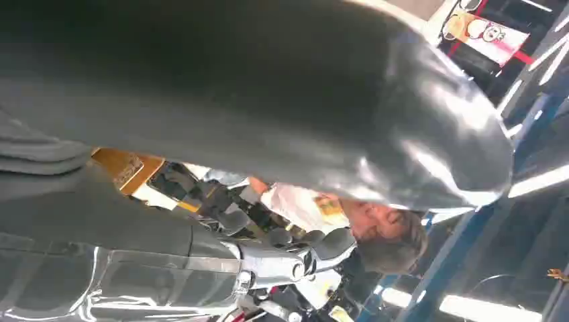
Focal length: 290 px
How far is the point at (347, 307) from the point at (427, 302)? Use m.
About 2.846 m.
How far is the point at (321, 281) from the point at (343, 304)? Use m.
About 0.241 m.
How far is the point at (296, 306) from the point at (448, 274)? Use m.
About 3.209 m.
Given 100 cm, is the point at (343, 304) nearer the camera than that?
No
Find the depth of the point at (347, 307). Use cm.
I'd say 209.9 cm.
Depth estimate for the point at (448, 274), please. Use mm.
Around 4218 mm.
